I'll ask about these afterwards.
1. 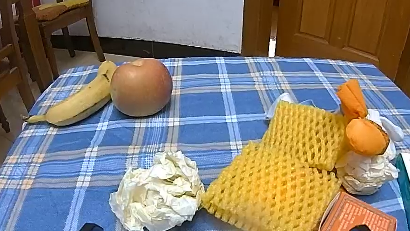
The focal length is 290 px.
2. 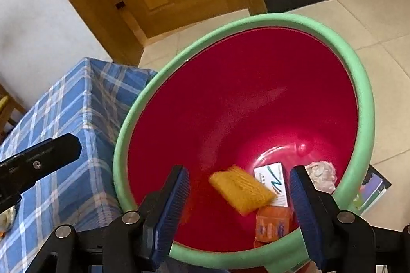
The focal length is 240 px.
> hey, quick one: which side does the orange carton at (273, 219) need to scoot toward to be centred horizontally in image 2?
left
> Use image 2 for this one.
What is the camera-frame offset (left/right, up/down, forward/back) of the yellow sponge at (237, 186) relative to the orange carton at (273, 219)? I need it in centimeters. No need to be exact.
left by 5 cm / up by 4 cm / forward by 5 cm
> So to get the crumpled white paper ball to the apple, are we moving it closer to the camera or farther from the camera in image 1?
farther
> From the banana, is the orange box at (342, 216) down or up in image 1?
down
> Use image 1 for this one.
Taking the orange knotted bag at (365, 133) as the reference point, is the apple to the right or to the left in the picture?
left
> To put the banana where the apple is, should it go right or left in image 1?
right
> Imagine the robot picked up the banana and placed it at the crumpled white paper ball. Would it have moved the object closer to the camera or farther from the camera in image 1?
closer
